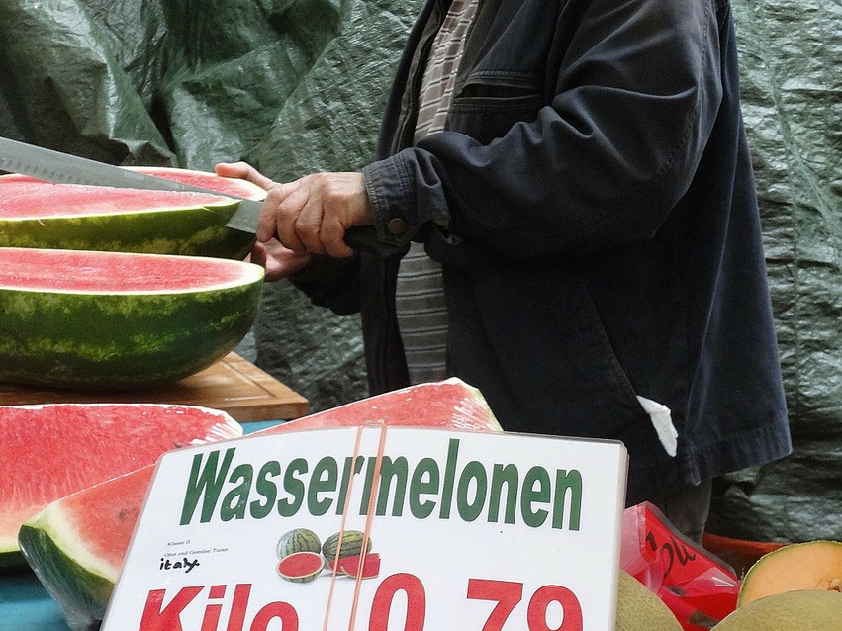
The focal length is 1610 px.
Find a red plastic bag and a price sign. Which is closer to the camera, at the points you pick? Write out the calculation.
Red plastic bag: at (677, 571), depth ≈ 111.0 cm
Price sign: at (371, 570), depth ≈ 93.1 cm
Depths: 93.1 < 111.0
Answer: price sign
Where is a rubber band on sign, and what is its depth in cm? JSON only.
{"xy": [358, 575], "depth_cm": 92.7}
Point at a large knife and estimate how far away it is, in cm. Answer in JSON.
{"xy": [116, 177], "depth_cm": 169.1}
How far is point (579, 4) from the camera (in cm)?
155.5
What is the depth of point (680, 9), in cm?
147.4
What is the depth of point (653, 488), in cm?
164.2
